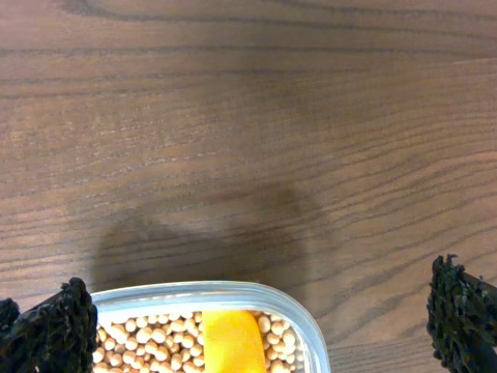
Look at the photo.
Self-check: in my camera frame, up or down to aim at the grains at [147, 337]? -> down
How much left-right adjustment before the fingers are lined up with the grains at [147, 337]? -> 54 mm to the left
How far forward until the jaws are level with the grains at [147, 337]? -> 52 mm
